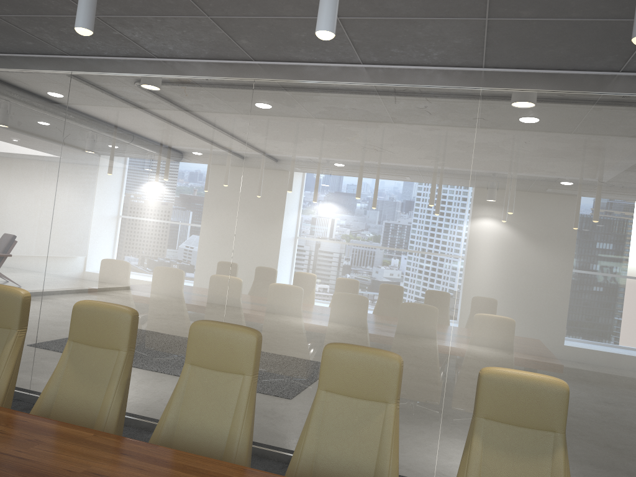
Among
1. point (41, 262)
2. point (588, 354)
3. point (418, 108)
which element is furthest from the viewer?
point (41, 262)

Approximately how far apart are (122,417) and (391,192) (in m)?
2.70

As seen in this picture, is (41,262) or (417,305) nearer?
(417,305)

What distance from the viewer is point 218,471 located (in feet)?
7.70

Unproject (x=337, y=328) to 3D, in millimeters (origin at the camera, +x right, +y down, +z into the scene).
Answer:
(168, 774, 4719)

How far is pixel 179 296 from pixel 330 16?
3.74m

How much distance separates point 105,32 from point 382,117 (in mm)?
2489

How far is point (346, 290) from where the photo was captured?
4.71m

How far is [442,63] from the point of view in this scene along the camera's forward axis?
4.48 meters

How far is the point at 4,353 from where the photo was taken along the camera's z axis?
11.2ft

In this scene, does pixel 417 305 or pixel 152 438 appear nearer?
pixel 152 438

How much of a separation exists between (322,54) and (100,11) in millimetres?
1765

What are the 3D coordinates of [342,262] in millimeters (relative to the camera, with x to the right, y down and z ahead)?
(211, 206, 4737)

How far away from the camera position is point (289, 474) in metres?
2.80

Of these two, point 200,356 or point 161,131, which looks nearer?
point 200,356

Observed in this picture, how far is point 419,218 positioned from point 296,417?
6.62 feet

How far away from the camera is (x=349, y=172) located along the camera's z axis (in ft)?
15.6

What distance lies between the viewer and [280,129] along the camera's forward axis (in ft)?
16.2

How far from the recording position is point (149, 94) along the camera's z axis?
5.32 meters

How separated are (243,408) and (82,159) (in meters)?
3.61

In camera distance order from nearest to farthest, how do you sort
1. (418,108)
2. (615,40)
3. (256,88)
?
(615,40), (418,108), (256,88)

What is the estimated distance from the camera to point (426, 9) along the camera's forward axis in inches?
139

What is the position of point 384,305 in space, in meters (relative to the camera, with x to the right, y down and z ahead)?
(0.56, 0.56, 4.62)
